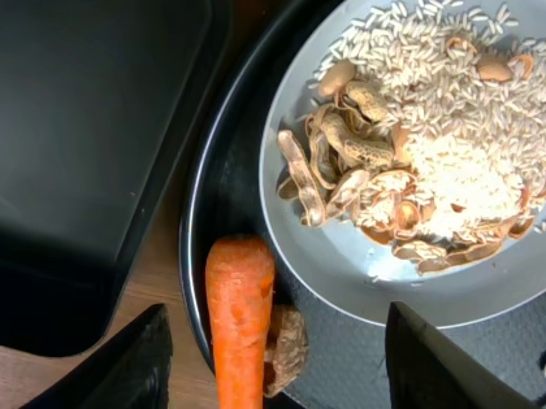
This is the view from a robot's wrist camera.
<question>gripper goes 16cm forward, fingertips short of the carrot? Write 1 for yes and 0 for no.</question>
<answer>0</answer>
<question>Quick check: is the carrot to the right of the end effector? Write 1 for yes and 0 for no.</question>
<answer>0</answer>
